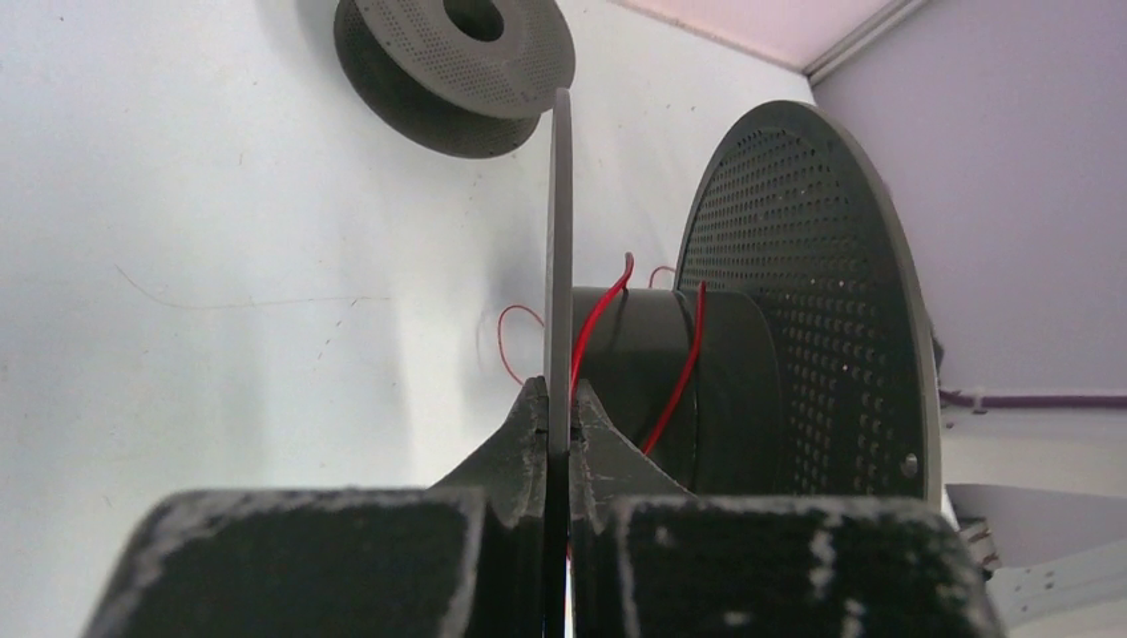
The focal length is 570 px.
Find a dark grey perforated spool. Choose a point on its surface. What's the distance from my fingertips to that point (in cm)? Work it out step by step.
Where the fingertips would meet: at (561, 393), depth ≈ 14.9 cm
Dark grey perforated spool: at (459, 65), depth ≈ 44.6 cm
Ahead = object depth - fingertip depth = 44.6 - 14.9 = 29.7 cm
Right of the fingertips ≈ -8.4 cm
Down from the fingertips ≈ -21.8 cm
Straight-line distance = √(ahead² + right² + down²) = √(29.7² + (-8.4)² + (-21.8)²) = 37.8 cm
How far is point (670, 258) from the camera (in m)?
0.605
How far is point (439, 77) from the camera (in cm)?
43.2
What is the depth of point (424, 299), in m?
0.441
